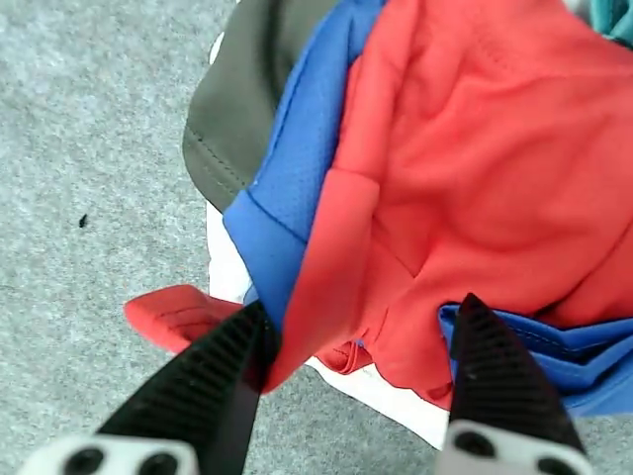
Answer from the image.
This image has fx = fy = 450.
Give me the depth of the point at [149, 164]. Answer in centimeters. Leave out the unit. 18.9
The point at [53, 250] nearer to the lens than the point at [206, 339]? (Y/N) N.
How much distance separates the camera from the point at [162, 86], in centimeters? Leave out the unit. 17.7
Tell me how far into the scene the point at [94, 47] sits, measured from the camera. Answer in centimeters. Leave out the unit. 17.3
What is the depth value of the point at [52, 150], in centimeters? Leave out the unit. 18.8
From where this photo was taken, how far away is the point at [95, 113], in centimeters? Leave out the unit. 18.2
